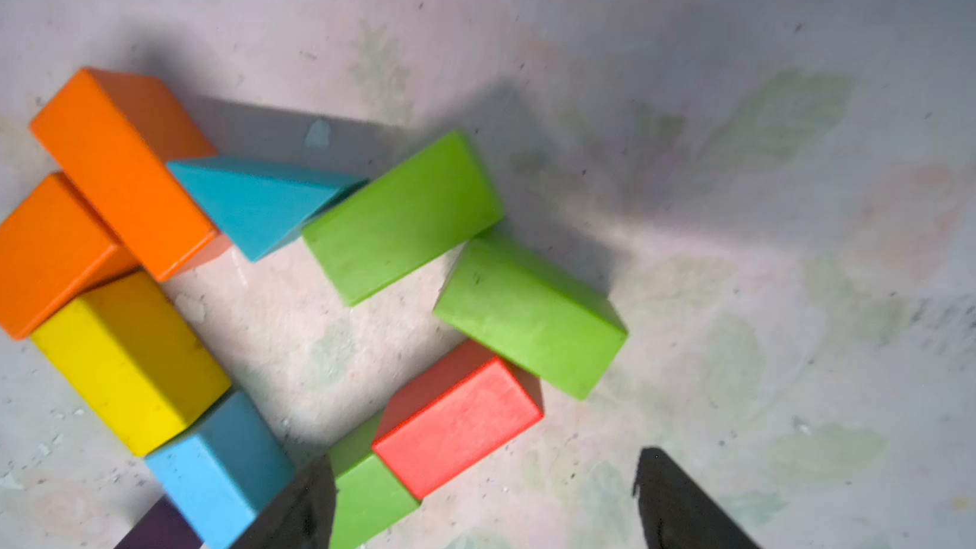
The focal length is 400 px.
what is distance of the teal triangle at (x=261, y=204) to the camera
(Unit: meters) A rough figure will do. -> approx. 0.13 meters
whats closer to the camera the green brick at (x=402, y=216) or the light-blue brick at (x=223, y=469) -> the green brick
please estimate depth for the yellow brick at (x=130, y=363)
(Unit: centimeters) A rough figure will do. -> approx. 15 centimeters
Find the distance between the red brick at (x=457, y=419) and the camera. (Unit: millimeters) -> approx. 146 millimeters
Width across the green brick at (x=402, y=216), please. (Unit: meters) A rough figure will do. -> approx. 0.03 meters
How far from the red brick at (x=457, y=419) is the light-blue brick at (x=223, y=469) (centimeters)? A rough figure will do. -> approx. 10 centimeters
